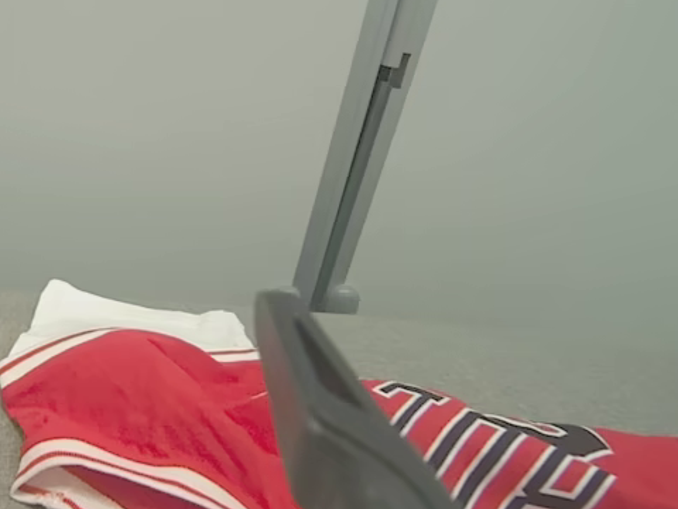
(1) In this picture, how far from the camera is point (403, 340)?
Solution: 0.476 m.
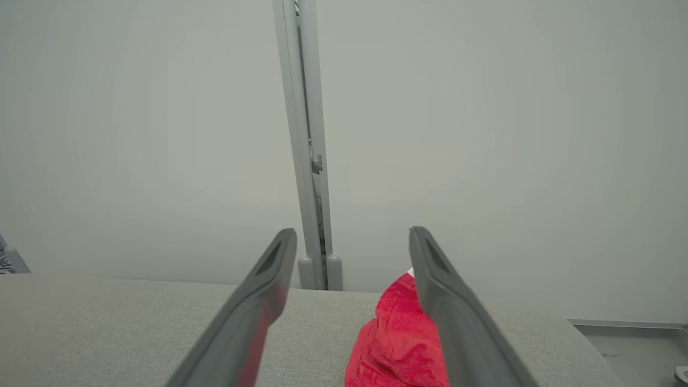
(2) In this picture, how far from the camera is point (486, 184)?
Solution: 0.576 m.
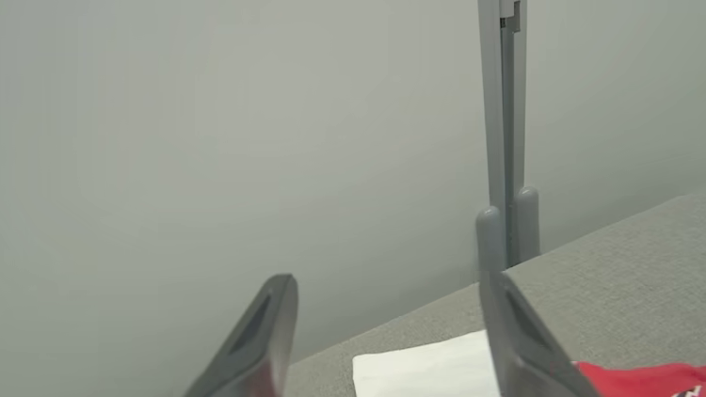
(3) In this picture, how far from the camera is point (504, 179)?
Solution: 0.654 m.
